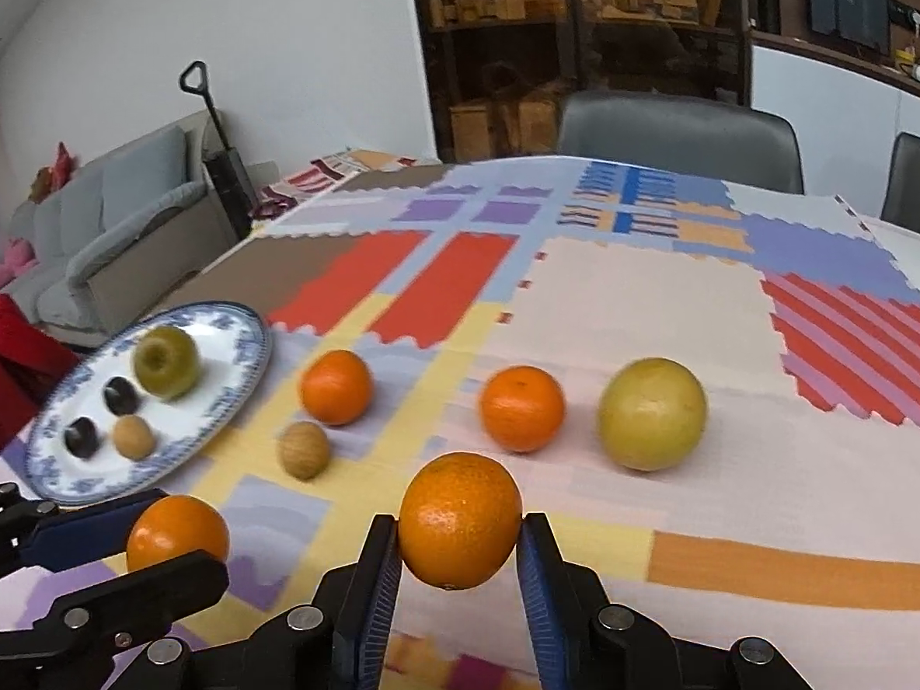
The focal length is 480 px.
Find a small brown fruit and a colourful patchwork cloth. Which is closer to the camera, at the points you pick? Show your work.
Small brown fruit: pixel (302, 444), depth ≈ 21.9 cm
Colourful patchwork cloth: pixel (846, 517), depth ≈ 16.6 cm
Comparison: 16.6 < 21.9
Closer: colourful patchwork cloth
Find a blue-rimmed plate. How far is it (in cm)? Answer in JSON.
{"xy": [233, 339], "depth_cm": 32.7}
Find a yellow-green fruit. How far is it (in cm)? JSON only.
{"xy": [652, 409], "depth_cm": 18.3}
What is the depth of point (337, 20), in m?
1.272
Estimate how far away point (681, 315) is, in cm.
29.8
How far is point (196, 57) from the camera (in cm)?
149.1
